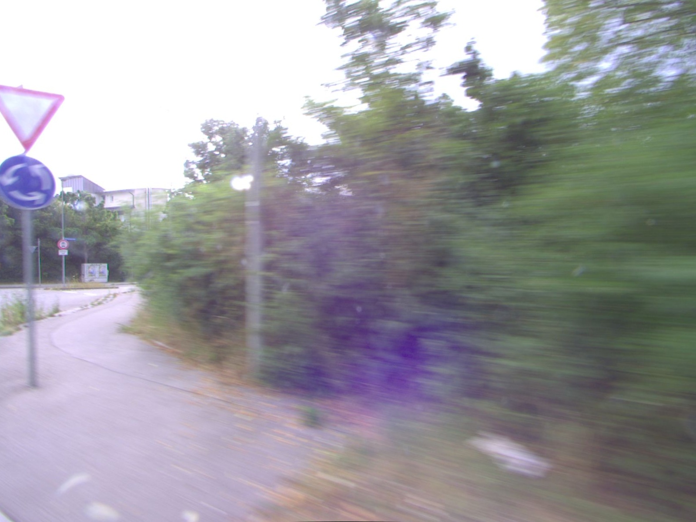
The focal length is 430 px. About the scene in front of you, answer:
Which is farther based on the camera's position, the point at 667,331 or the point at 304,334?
the point at 304,334

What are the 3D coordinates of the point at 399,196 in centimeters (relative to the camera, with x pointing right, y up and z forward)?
(54, 65, 449)

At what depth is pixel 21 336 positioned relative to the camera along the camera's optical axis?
832 centimetres

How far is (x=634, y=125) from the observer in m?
2.35

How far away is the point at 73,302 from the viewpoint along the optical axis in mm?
16369

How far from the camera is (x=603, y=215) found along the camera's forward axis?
2766mm

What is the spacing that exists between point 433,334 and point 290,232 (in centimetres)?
202

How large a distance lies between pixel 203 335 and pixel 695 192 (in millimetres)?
6267

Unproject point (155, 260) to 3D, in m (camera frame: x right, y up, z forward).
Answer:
(-3.00, 0.00, 6.66)

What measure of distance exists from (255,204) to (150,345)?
3.77m

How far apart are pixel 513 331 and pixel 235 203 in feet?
12.4

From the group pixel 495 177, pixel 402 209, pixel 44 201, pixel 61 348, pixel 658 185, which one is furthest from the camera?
pixel 61 348

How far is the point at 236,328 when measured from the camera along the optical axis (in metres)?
6.40

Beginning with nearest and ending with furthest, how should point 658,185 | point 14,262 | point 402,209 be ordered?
1. point 658,185
2. point 402,209
3. point 14,262

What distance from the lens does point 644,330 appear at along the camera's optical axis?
8.16ft

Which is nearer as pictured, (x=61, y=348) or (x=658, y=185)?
(x=658, y=185)

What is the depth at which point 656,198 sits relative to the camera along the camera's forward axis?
215 centimetres

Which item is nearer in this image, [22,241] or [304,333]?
[304,333]

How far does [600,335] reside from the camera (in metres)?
2.87

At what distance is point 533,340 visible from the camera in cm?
367

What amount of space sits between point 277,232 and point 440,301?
2.09 meters

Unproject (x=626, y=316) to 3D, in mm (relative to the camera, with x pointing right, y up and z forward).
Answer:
(1764, -335, 2713)

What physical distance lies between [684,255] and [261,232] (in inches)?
156
